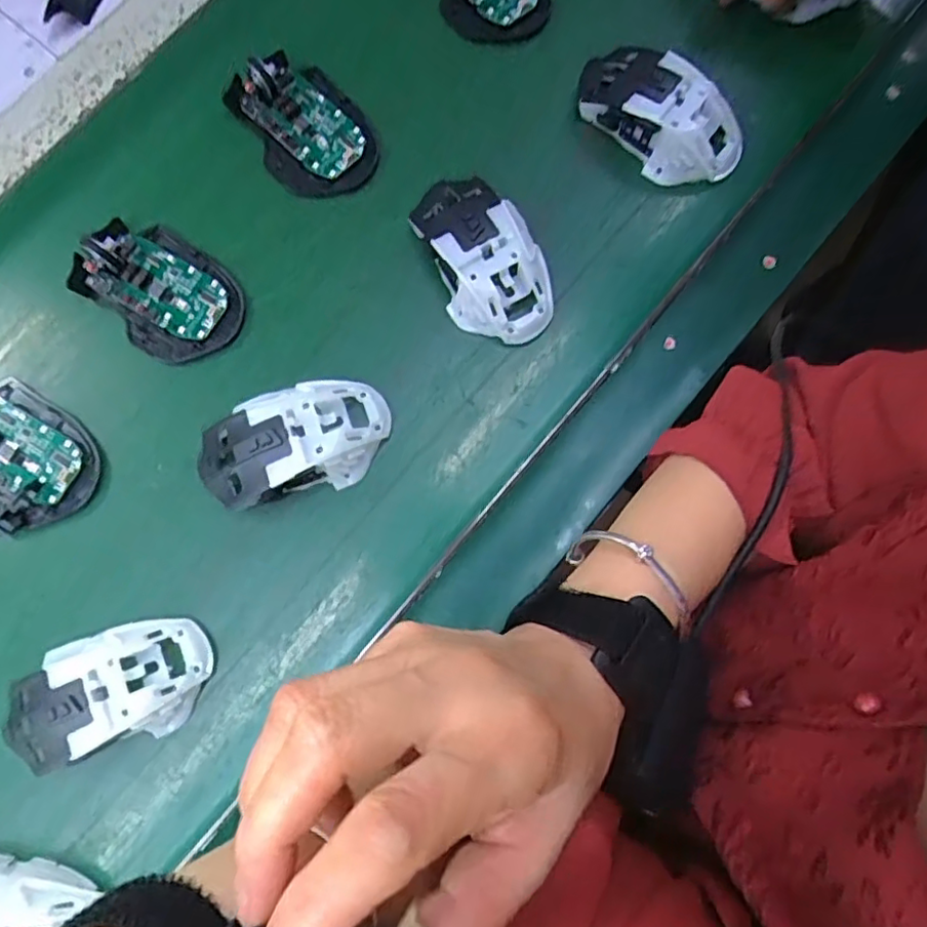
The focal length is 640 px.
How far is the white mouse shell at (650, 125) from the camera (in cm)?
42.3
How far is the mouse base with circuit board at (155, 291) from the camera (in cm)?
41.3
